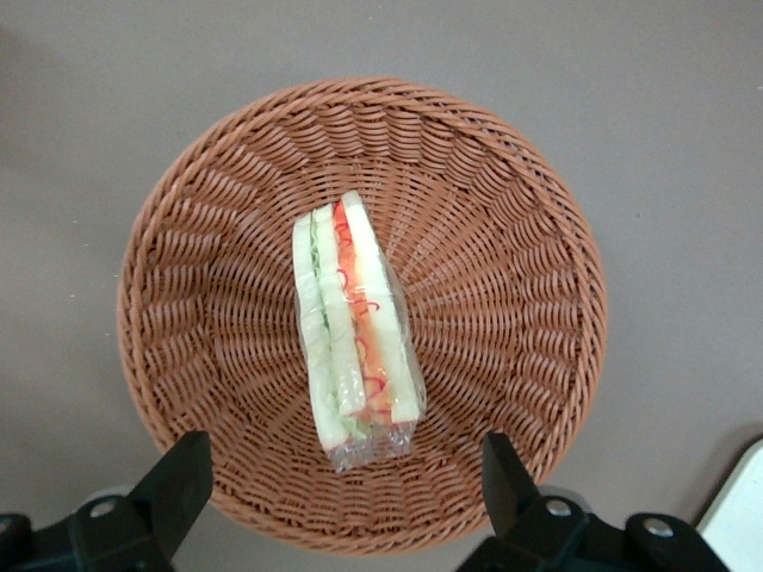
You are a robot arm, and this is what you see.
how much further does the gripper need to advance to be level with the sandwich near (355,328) approx. 6.4 cm
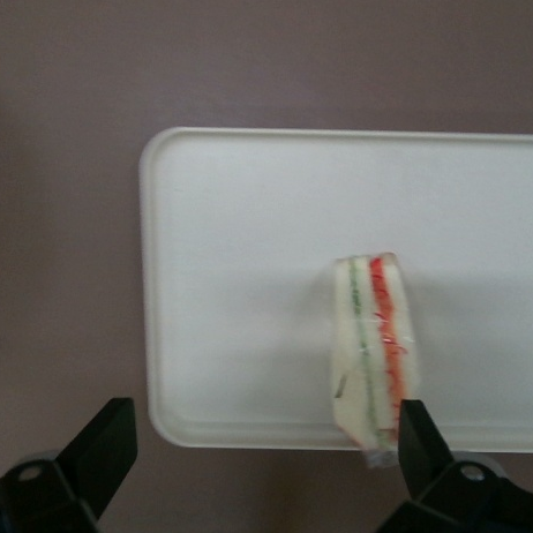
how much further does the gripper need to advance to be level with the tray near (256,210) approx. 20.8 cm
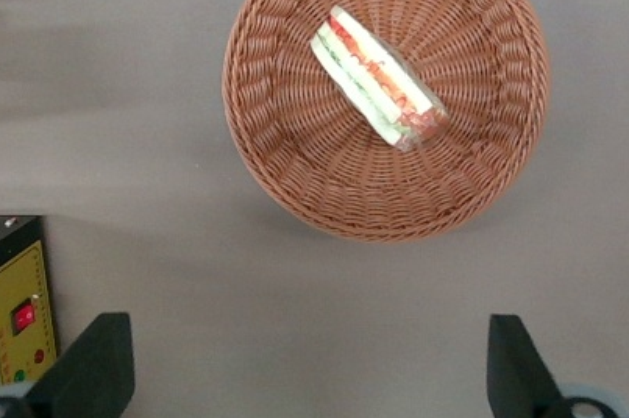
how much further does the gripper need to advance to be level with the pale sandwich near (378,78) approx. 34.2 cm
